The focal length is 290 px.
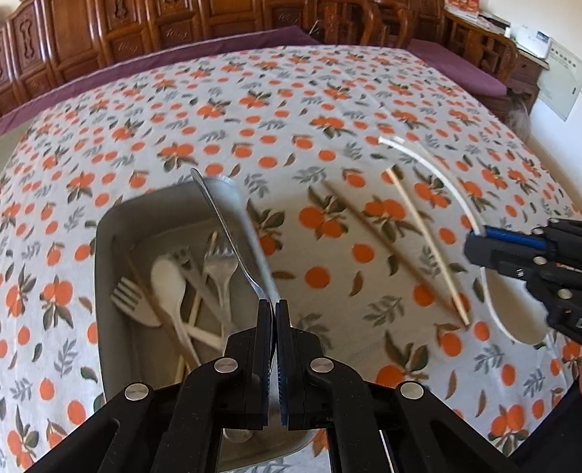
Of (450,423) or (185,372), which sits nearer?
(450,423)

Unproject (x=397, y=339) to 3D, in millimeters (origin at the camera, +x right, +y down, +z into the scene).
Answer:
(85, 81, 208)

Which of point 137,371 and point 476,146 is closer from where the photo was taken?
point 137,371

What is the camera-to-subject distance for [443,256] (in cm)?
25.4

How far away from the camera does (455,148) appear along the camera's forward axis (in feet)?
1.197

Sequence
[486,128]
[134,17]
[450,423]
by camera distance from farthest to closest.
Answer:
[134,17] > [486,128] > [450,423]

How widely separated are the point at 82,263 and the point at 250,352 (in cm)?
24.3

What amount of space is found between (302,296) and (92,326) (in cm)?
18.6

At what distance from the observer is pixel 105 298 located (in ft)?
0.562

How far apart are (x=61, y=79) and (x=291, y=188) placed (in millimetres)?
1319

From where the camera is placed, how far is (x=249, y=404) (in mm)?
67

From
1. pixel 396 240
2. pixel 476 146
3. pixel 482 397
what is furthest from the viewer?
pixel 476 146

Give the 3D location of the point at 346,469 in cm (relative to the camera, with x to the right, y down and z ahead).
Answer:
(1.2, 4.6, 4.2)

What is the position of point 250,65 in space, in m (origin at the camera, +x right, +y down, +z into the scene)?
(-0.076, -0.343, 0.499)

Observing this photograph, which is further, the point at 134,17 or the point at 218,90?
the point at 134,17

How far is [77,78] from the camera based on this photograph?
861 mm

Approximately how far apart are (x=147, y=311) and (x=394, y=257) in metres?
0.217

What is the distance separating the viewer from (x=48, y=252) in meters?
0.236

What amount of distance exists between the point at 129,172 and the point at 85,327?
0.198 meters

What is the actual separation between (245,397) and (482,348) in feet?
0.759

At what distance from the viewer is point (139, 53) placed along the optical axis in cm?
91.5

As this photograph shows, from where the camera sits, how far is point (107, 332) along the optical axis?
0.514 ft

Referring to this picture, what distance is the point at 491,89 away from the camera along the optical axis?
848 millimetres
